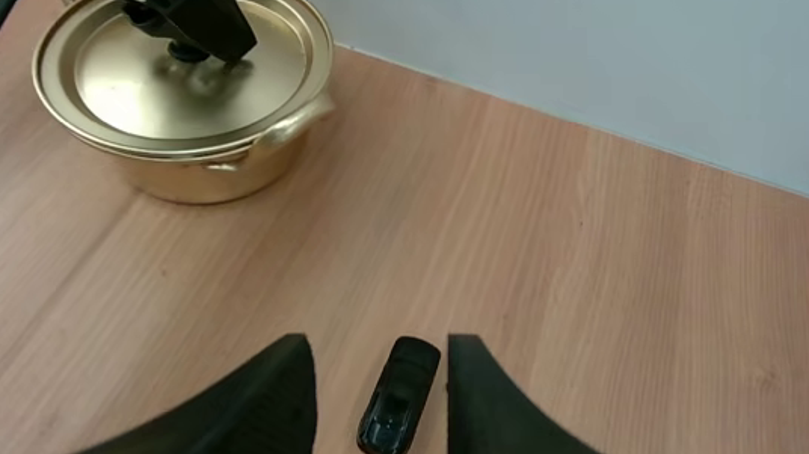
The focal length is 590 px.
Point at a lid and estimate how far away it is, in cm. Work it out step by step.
Pixel: (109, 82)
Edge pixels: (38, 93), (331, 46)
Size in the image = √((331 − 38)² + (93 − 46)²) = 297 px
Real size ≈ 16.5 cm
Depth = focal length × real size ÷ size in the image = 590 × 16.5 ÷ 297 = 32.8 cm
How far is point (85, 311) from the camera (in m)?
0.325
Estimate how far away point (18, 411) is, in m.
0.291
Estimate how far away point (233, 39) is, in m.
0.323
